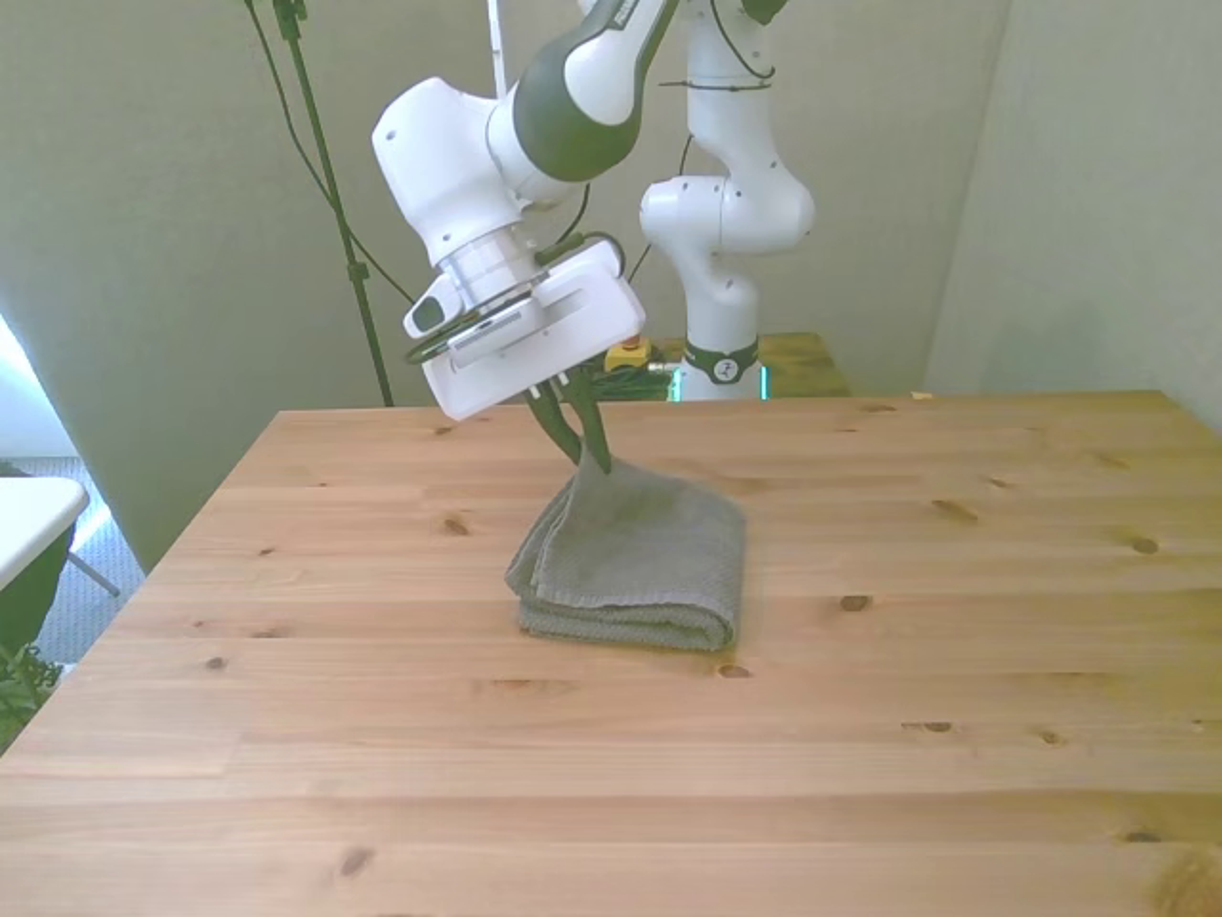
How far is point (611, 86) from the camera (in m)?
0.56
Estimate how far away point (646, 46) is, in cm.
60.6
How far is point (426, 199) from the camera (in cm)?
59.3
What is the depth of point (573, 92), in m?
0.55
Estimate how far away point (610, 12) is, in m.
0.59
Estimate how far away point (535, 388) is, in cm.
66.5
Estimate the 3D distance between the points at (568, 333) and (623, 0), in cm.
26.6
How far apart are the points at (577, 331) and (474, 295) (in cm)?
8.9
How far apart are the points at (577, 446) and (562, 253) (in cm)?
17.3
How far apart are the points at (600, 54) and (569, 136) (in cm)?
6.9
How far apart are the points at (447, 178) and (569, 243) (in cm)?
10.8
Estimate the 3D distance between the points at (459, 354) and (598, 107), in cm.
23.4
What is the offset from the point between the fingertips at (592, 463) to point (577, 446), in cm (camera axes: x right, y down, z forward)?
-1.4, -1.6, 0.1
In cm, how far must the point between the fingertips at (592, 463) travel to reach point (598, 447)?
2.4
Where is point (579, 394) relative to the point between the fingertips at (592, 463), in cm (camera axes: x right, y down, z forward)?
-1.1, -6.0, -3.2
